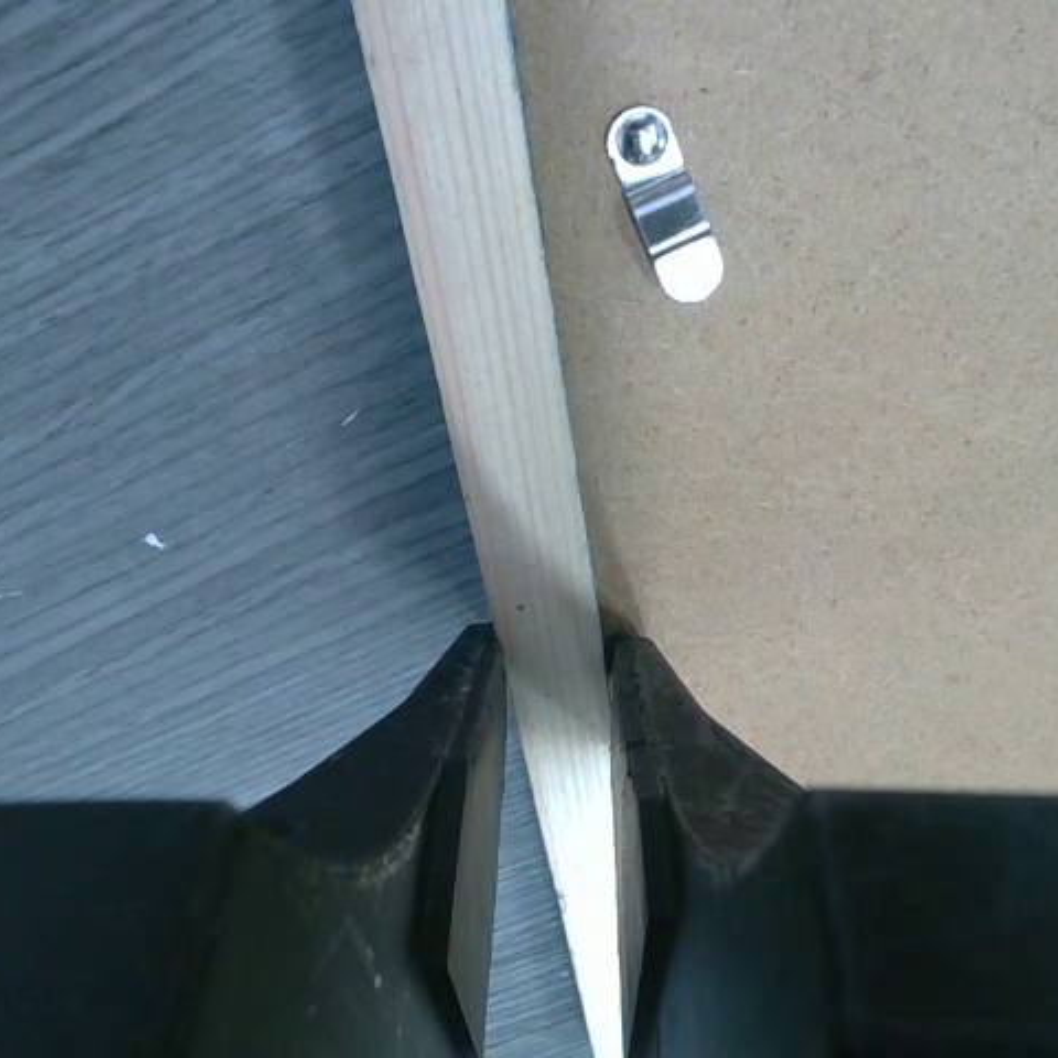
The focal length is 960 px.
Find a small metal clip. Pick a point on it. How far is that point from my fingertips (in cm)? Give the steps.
Where the fingertips would meet: pixel (552, 649), depth: about 14.9 cm
Small metal clip: pixel (642, 144), depth: about 11.3 cm
Forward = object depth - fingertip depth = 11.3 - 14.9 = -3.6 cm
Right of the fingertips: about 1.1 cm
Down from the fingertips: about -6.4 cm
Distance = sqrt(forward^2 + right^2 + down^2) = sqrt((-3.6)^2 + 1.1^2 + (-6.4)^2) = 7.4 cm
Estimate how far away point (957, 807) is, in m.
0.035
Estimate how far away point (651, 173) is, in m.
0.115
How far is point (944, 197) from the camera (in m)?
0.119
